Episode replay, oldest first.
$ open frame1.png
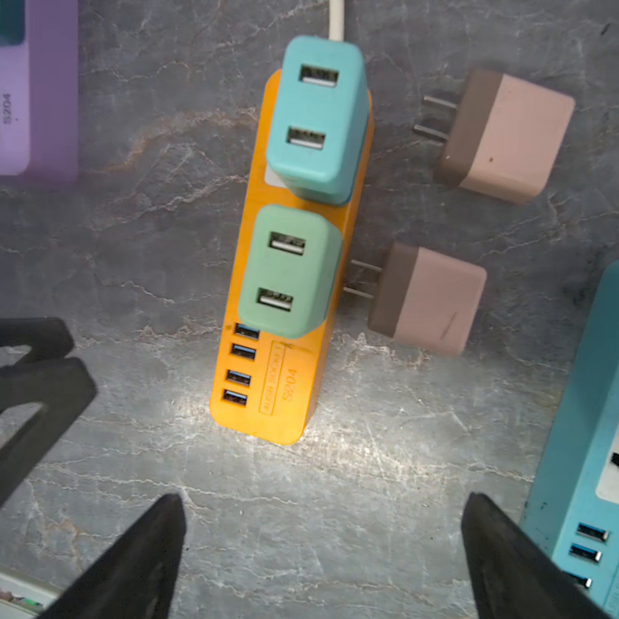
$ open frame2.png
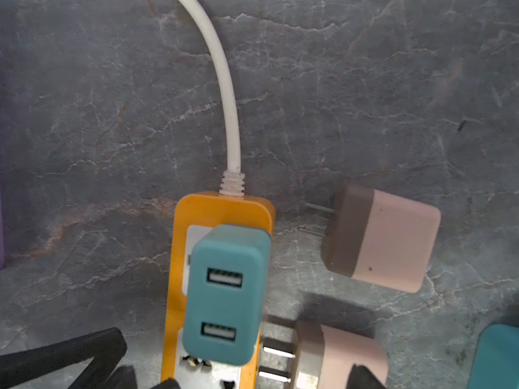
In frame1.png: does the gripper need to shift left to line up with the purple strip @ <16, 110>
Yes.

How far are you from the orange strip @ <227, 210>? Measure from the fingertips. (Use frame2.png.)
About 7.5 cm.

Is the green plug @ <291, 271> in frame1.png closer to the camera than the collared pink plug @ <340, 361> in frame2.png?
Yes.

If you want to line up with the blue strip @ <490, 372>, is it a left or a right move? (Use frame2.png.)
Right.

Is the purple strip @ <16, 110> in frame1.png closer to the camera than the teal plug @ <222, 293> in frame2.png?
No.

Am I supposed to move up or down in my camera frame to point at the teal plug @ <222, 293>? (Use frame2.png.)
Up.

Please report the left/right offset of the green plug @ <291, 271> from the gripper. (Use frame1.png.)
Left by 0.8 cm.

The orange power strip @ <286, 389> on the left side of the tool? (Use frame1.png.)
Yes.

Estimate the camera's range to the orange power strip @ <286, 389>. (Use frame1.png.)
About 17.1 cm.

